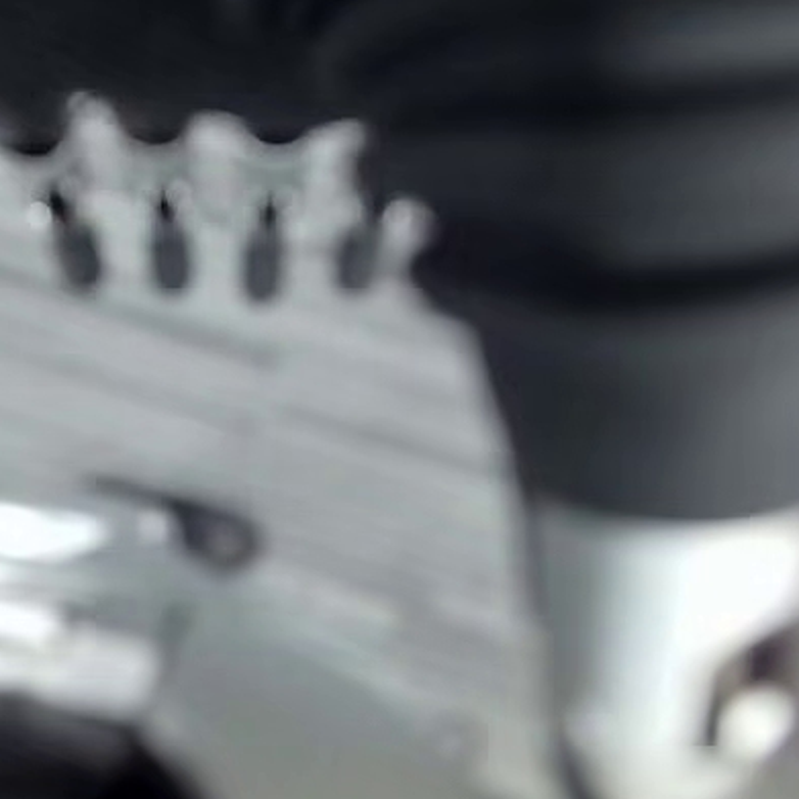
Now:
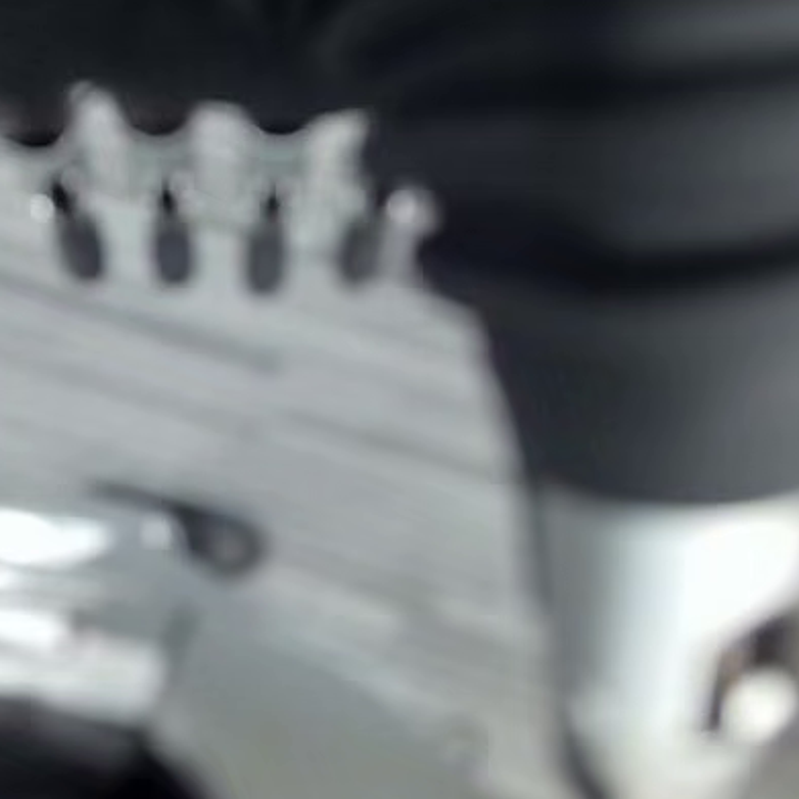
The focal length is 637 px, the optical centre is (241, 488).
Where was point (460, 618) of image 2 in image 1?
[458, 615]
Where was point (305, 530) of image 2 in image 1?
[302, 526]
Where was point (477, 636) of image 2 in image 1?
[474, 633]
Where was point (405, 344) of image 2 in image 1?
[404, 339]
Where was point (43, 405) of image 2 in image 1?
[40, 399]
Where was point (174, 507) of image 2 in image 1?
[171, 502]
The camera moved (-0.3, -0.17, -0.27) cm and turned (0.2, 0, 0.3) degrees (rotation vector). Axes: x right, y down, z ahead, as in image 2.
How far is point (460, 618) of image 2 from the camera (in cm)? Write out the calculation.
In image 1: (458, 615)
Lens distortion: small
With the camera's turn undone = (458, 615) rotated by (-0.2, 0, -0.3) degrees = (459, 616)
Shift in y = 616 - 618 = -2 px, too small to triangulate
Estimated depth ~ 64.1 cm
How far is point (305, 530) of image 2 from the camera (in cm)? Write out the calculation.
In image 1: (302, 526)
Lens distortion: small
With the camera's turn undone = (302, 526) rotated by (-0.2, 0, -0.3) degrees = (302, 528)
Shift in x = 302 - 305 = -3 px, too small to triangulate
Estimated depth ~ 62.3 cm
